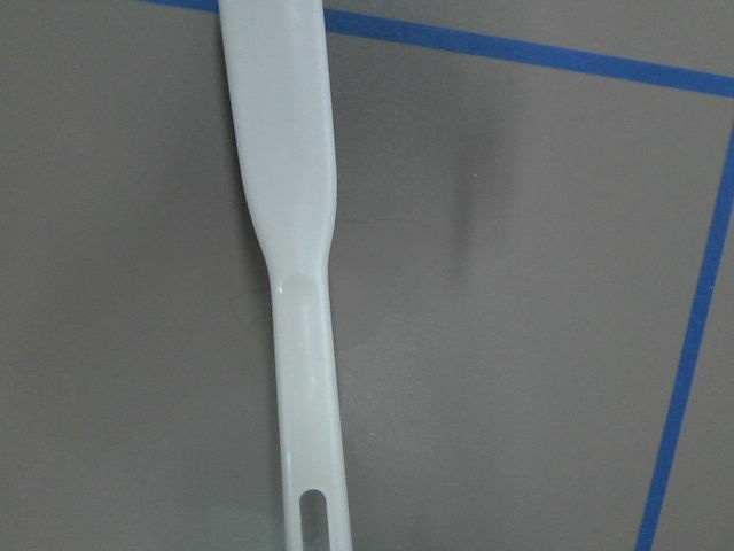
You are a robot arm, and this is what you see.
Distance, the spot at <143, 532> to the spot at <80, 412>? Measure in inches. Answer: approx. 2.9 in
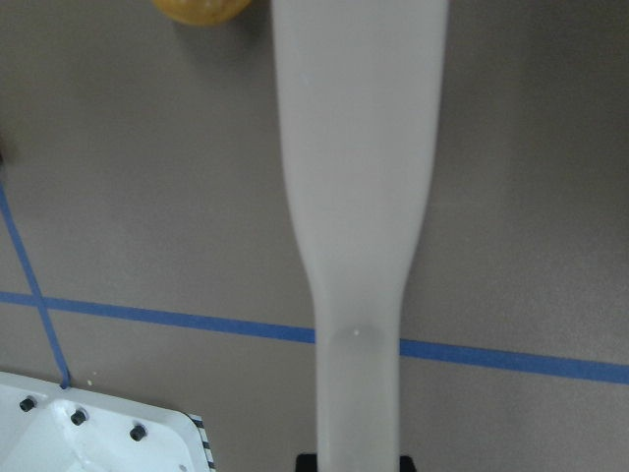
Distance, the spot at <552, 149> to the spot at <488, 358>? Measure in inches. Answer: approx. 4.1 in
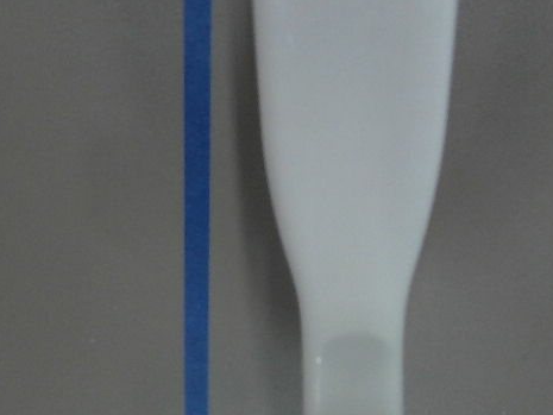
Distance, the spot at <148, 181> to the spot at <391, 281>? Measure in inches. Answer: approx. 4.1 in
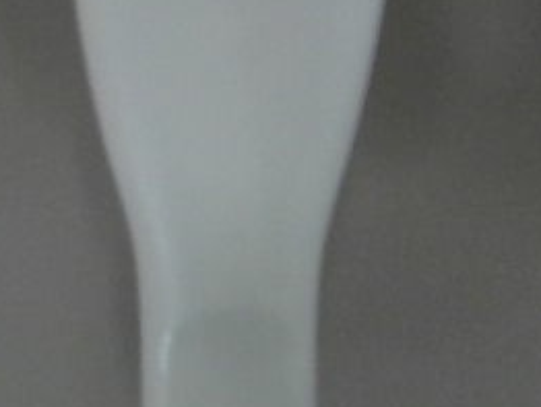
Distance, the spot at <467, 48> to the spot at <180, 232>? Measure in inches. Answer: approx. 2.9 in
